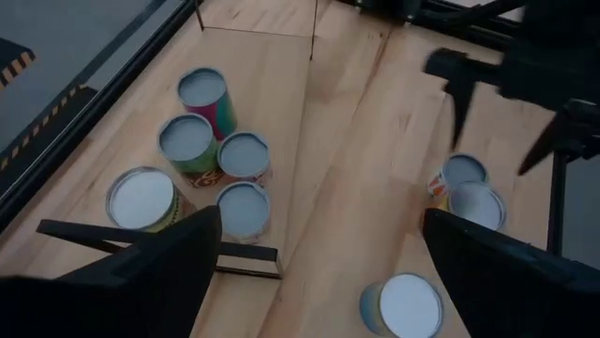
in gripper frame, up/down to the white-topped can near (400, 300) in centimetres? 17.8 cm down in the wrist view.
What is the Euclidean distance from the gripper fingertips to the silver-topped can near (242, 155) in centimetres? Estimated at 28.1 cm.
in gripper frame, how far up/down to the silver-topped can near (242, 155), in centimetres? Move the gripper 5.3 cm down.
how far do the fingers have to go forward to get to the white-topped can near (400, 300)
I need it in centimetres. 15.4 cm from the fingertips.
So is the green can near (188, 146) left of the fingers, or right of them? Left, I think.
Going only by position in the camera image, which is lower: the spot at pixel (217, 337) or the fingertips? The spot at pixel (217, 337) is lower in the camera image.
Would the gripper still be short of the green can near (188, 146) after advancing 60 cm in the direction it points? Nope.
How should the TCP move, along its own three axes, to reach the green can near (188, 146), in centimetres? It's 14.1 cm left, 3.6 cm down and 24.0 cm forward in the gripper's frame.
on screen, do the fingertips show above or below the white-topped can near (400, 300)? The fingertips appear above the white-topped can near (400, 300) in the picture.
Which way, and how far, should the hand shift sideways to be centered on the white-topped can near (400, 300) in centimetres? Should be 9.2 cm right.
